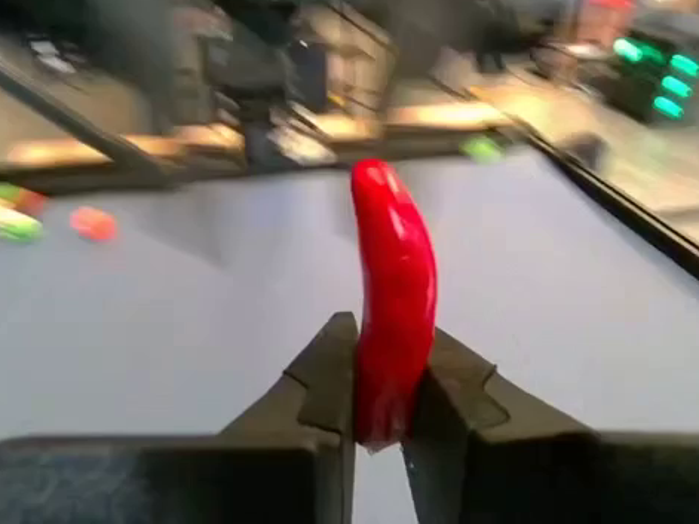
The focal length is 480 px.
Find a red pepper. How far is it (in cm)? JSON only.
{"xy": [399, 278], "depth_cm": 7.8}
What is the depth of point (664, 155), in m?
2.666
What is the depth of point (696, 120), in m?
3.068
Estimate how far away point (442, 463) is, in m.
0.068
